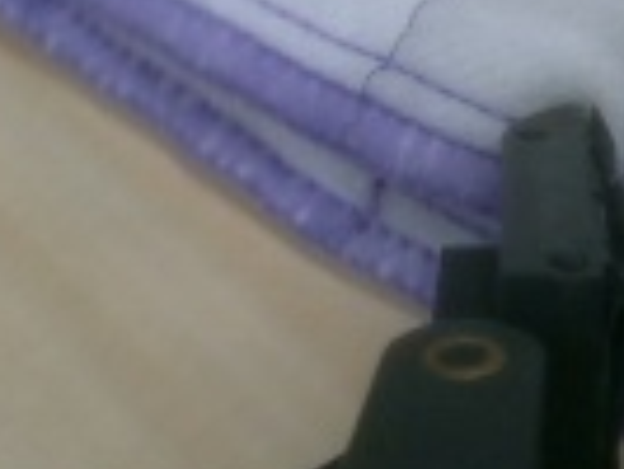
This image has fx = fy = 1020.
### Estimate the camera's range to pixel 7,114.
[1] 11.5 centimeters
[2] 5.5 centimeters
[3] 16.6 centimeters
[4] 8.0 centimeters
[3] 16.6 centimeters

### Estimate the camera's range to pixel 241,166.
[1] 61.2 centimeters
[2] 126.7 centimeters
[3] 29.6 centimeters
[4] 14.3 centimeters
[4] 14.3 centimeters

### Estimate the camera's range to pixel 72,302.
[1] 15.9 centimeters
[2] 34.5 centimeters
[1] 15.9 centimeters

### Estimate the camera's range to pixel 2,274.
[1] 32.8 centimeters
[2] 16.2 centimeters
[2] 16.2 centimeters

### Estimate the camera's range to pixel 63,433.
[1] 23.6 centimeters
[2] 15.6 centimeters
[2] 15.6 centimeters

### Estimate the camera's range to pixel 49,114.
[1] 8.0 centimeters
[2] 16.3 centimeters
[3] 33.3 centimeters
[2] 16.3 centimeters

